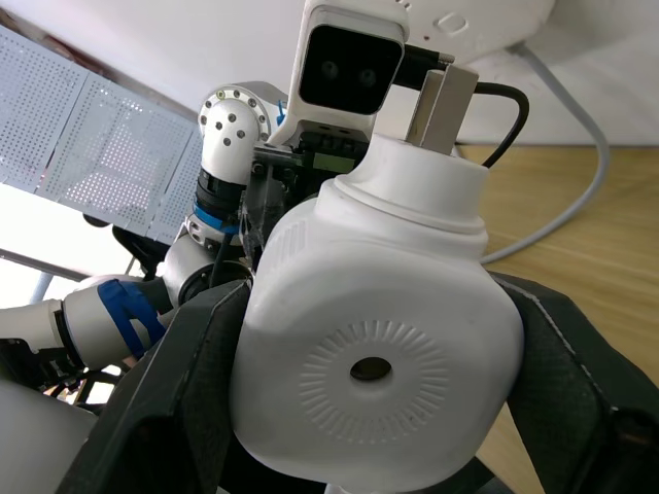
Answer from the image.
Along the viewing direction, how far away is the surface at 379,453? 0.086 m
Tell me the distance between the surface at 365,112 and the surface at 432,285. 0.139 m
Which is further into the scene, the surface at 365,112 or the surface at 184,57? The surface at 184,57
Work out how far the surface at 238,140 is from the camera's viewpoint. 0.288 m
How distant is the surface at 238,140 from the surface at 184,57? 0.559 m
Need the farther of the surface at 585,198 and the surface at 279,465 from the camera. The surface at 585,198
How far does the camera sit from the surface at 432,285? 0.072 m
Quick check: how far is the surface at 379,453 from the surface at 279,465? 0.022 m
